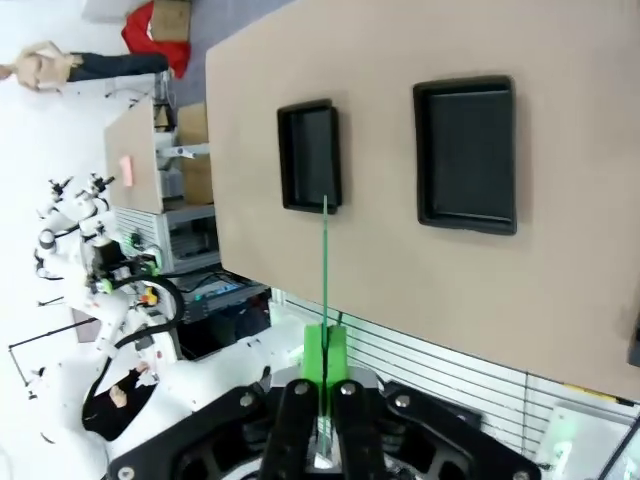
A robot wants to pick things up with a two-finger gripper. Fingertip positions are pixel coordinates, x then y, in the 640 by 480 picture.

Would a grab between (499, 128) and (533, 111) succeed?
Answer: Yes

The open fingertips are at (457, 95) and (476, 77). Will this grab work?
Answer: No

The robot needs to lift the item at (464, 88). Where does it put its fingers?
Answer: [[504, 154], [526, 155]]

